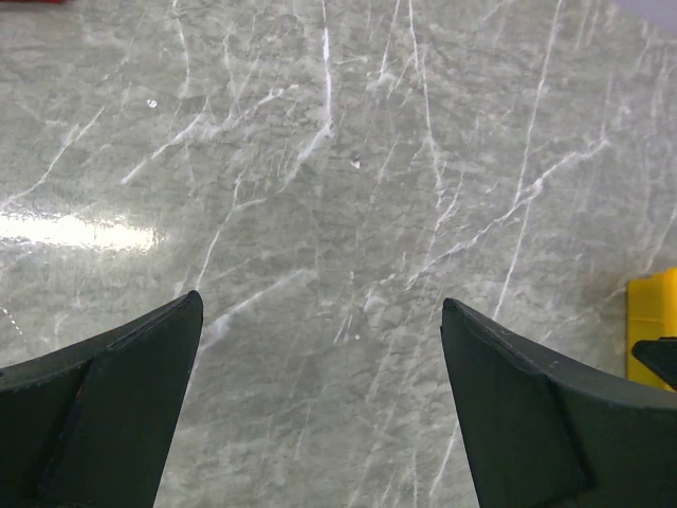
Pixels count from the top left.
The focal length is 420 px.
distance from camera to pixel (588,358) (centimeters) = 49
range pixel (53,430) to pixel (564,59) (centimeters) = 61
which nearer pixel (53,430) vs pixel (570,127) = pixel (53,430)
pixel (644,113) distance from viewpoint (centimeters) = 56
